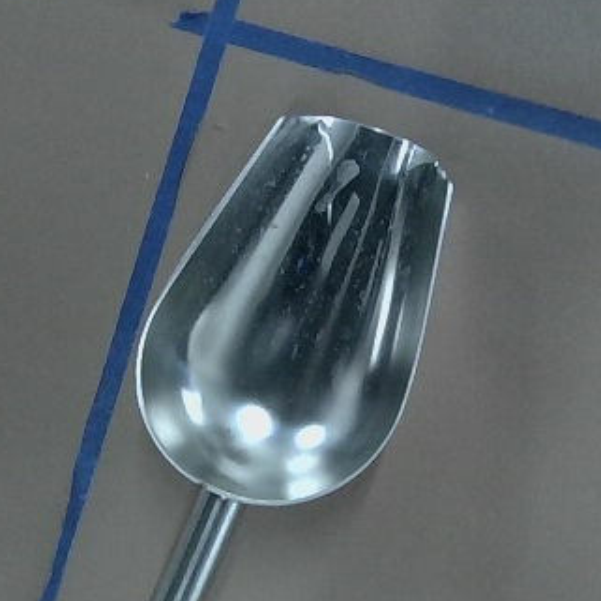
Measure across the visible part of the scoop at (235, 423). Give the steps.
Real size ≈ 8.7 cm
Endpoints: (136, 367), (341, 484)
Apparent size = √((341 − 136)² + (484 − 367)²) = 236 px
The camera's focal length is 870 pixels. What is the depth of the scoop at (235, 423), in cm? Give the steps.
Distance = focal length × real size ÷ apparent size = 870 × 8.7 ÷ 236 = 32.1 cm
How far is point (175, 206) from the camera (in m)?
0.355
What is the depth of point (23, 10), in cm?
36.1
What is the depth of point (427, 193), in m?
0.329
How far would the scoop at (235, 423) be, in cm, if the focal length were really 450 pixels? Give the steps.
Distance = focal length × real size ÷ apparent size = 450 × 8.7 ÷ 236 = 16.6 cm
